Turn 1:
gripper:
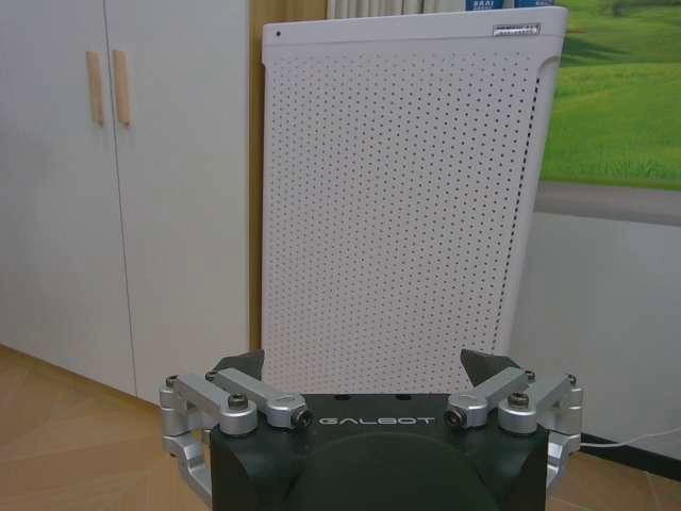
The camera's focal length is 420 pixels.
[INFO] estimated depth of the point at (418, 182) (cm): 78.1
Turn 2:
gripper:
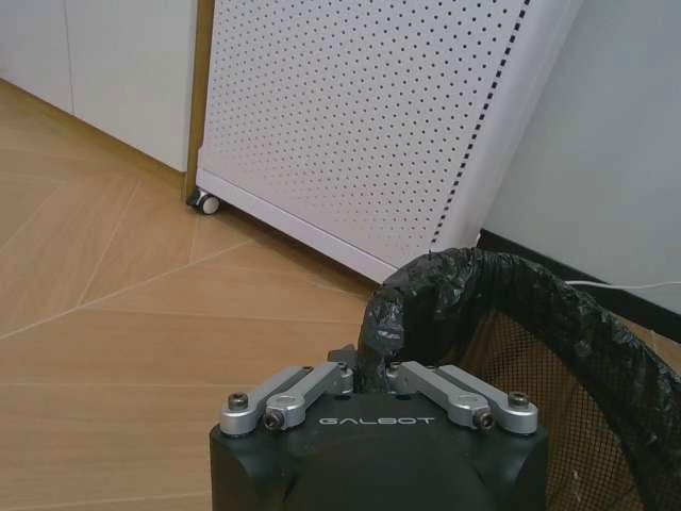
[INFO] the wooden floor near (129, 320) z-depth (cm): 59.5
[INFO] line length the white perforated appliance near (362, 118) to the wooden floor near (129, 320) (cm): 46.0
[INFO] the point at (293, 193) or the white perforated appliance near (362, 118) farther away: point at (293, 193)
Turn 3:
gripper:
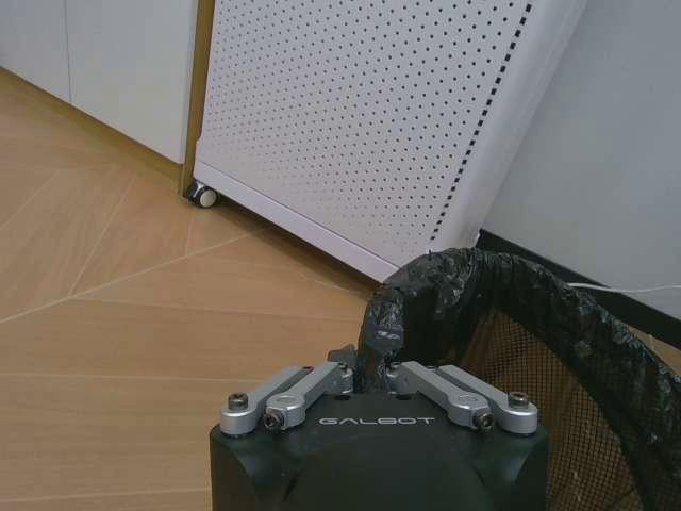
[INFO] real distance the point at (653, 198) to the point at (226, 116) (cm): 89.7
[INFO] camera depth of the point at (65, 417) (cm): 43.3
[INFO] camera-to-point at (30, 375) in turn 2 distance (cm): 48.2
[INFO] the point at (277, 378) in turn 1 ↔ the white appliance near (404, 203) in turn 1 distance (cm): 53.5
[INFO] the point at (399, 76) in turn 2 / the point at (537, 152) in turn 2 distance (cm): 52.8
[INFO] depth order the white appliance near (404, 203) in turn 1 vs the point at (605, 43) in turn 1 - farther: point at (605, 43) in turn 1
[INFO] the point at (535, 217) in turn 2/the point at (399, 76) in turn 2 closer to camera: point at (399, 76) in turn 2
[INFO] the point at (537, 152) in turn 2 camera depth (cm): 97.7
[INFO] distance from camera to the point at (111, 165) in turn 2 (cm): 101.7
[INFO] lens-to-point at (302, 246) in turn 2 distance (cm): 90.6
